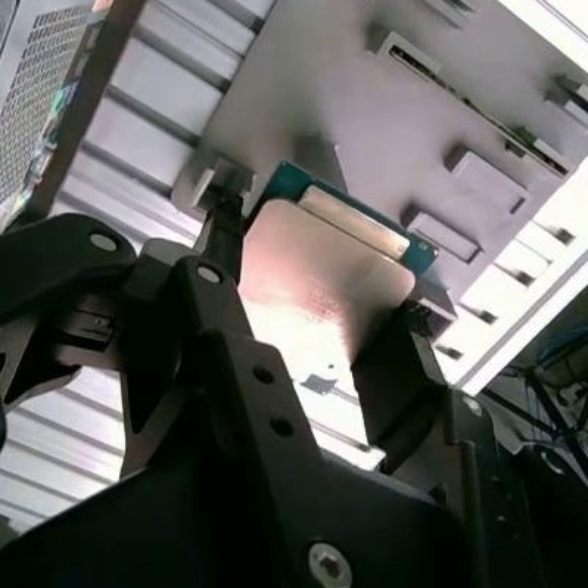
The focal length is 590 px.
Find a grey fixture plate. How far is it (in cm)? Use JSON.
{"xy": [320, 75], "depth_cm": 35.1}
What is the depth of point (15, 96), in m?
0.235
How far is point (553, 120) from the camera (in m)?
0.362
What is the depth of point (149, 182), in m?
0.393
